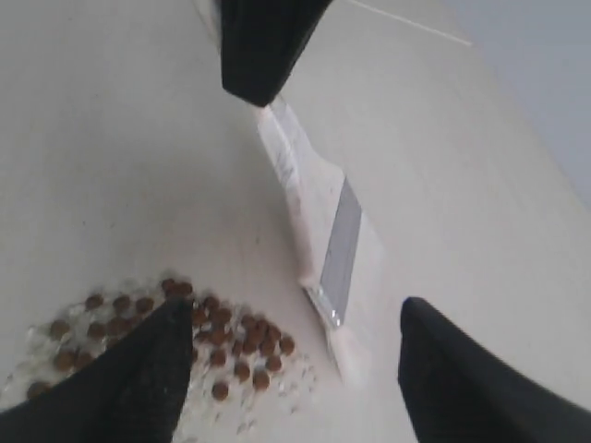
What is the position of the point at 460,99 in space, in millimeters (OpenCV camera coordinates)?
(207, -130, 570)

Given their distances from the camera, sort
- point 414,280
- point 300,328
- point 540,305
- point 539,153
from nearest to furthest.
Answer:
point 300,328, point 414,280, point 540,305, point 539,153

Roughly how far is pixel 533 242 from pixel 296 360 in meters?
0.273

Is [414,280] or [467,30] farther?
[467,30]

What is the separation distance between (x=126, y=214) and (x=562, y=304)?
33.3 cm

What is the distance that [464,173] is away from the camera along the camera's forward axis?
1.472 feet

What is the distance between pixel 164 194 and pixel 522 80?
21.01 inches

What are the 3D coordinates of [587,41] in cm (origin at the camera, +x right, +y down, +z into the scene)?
(33.7, -18.6, 52.7)

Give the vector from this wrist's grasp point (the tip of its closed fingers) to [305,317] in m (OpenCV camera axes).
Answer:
(0.007, 0.034, 0.143)

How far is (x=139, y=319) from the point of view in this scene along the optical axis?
0.743 feet

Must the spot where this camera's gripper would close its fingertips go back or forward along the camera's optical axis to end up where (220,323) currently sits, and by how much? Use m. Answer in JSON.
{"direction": "forward", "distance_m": 0.120}

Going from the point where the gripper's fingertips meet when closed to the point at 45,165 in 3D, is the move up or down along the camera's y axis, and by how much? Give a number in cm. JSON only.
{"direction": "up", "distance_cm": 5.4}

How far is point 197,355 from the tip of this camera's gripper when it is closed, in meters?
0.121

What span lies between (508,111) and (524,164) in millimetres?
121

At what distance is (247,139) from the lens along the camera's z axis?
0.359 metres

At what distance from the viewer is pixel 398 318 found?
28.9 cm

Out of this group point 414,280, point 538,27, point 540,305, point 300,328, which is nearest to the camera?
point 300,328

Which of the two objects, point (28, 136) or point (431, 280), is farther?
point (431, 280)

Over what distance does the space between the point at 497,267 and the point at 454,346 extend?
302 mm

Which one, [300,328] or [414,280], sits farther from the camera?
[414,280]

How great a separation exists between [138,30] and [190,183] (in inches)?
7.39

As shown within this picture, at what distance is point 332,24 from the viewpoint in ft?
1.919

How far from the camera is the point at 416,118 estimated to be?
492 millimetres

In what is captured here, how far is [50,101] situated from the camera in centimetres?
30.8

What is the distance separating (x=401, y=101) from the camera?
0.504m

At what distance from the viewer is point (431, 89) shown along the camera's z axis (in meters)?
0.558

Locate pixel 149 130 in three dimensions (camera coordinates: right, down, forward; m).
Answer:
(-0.103, -0.052, 0.324)
